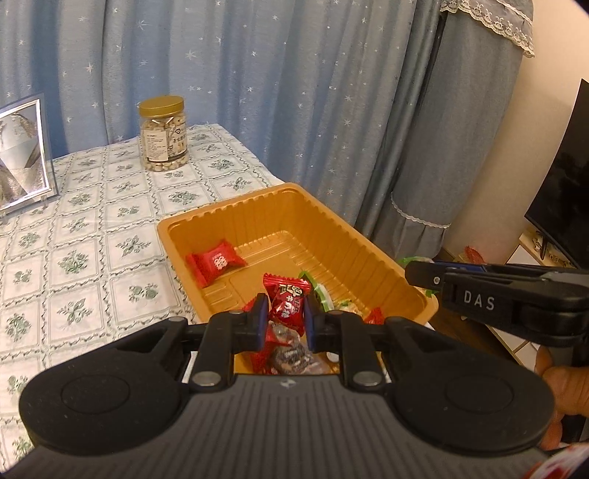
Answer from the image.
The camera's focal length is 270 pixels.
How far into the scene is pixel [471, 302], counting from the camera?
1. 172 mm
2. 106 mm
Answer: 2
How far into the scene is pixel [169, 48], counting from the camera?
1. 1072 mm
2. 317 mm
3. 583 mm
Answer: 3
How far into the scene is pixel [176, 355], counting from the camera?
1. 79 mm
2. 42 mm
3. 146 mm
Answer: 1
How far into the scene is pixel [424, 236], counting from the camera?
1. 592 mm
2. 1271 mm
3. 2726 mm
Answer: 2
How far into the scene is pixel [499, 201], counting from the camera?
1. 731 mm
2. 1146 mm
Answer: 2
How far into the scene is pixel [411, 137], counting from the camera?
1. 190 mm
2. 344 mm
3. 623 mm
4. 1130 mm
Answer: 4
At what distance from the camera does pixel [470, 109] appear?
1. 2315 mm
2. 1400 mm
3. 846 mm
4. 512 mm
Answer: 3
